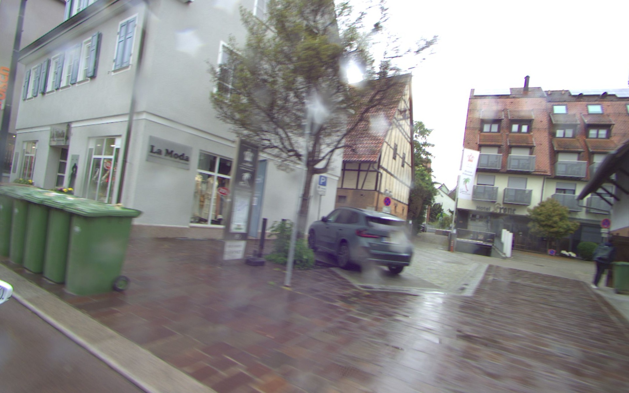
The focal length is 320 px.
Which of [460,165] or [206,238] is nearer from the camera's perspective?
[206,238]

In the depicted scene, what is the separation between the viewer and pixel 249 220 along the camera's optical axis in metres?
7.14

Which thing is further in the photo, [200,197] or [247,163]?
[200,197]

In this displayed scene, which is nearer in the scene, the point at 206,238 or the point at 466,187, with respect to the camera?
the point at 206,238

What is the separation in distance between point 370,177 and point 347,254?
12.5 meters

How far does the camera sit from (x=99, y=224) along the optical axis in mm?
3929

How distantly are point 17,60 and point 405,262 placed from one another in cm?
934

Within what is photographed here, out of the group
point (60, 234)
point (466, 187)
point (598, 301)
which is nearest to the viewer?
point (60, 234)

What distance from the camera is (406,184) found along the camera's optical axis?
26.8 m

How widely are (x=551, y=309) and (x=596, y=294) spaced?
488 cm

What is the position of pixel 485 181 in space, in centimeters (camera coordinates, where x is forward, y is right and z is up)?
(3032, 1587, 216)

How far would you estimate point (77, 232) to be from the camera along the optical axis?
3.94 m

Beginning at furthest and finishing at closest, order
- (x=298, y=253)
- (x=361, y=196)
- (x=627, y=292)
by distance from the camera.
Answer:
(x=361, y=196), (x=627, y=292), (x=298, y=253)

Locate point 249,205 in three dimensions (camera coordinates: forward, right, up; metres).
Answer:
(7.14, -1.47, -0.01)

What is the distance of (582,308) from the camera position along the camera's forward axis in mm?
7872

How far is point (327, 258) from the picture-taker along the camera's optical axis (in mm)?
10466

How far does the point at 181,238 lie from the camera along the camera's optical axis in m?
9.17

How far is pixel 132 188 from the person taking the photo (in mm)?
8143

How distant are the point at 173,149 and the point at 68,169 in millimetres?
4922

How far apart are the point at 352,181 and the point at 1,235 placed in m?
17.5

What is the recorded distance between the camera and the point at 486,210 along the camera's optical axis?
30.0m

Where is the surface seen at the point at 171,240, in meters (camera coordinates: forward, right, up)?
(8.79, -3.93, -0.92)

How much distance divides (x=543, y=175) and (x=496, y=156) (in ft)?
13.4
